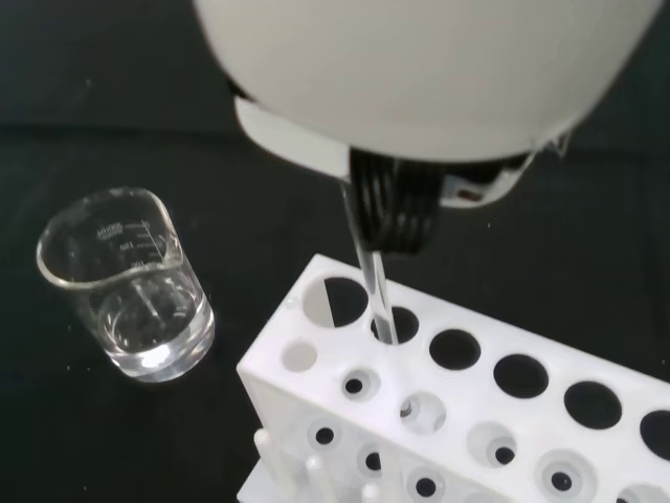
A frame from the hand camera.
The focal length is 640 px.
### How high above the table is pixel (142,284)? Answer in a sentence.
Its height is 3.2 in.

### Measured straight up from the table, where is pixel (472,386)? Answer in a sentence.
Its height is 3.6 in.

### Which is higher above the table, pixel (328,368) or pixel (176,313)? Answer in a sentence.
Pixel (328,368) is higher.

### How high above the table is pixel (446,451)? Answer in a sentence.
It's 3.5 in up.

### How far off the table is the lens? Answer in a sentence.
The camera is at 13.1 in.

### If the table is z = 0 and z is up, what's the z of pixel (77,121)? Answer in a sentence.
It's 0.0 in up.

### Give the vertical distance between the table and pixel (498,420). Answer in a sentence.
It's 3.5 in up.

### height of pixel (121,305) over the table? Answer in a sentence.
Its height is 2.7 in.

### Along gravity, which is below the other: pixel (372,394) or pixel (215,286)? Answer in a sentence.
Pixel (215,286) is lower.

